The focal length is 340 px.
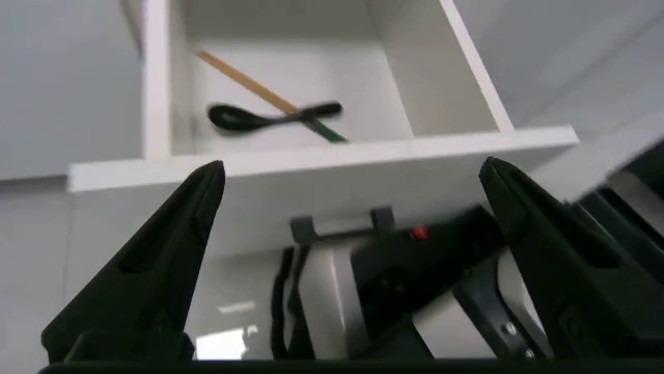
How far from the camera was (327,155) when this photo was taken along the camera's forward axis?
0.738ft

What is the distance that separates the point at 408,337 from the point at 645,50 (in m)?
0.769

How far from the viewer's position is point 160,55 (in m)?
0.297

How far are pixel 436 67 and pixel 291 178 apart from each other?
0.275 metres

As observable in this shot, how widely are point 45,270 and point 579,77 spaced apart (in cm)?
111.5

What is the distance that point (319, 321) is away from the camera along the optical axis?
518 millimetres

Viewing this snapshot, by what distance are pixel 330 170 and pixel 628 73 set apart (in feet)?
2.748

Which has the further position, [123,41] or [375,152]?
[123,41]

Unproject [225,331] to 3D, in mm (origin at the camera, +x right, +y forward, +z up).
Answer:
(-225, 726, -304)

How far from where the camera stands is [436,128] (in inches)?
16.73

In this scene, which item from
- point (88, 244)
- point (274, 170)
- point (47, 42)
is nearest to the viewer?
point (274, 170)

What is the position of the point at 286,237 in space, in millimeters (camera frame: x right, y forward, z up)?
(-47, 367, -51)

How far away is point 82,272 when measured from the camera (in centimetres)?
64.8

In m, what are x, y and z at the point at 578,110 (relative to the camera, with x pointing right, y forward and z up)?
(0.608, 0.818, 0.195)

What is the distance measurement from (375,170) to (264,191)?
0.263ft

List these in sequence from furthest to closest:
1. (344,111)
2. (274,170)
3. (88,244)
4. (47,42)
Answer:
(88,244)
(344,111)
(47,42)
(274,170)

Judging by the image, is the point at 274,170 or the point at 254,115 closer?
the point at 274,170

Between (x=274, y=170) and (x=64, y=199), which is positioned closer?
(x=274, y=170)

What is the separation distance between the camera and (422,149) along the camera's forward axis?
243mm

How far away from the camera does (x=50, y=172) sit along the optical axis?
581mm

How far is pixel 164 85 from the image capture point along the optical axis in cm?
28.8

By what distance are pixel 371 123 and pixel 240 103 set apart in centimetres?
17.8

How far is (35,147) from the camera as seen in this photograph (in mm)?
504
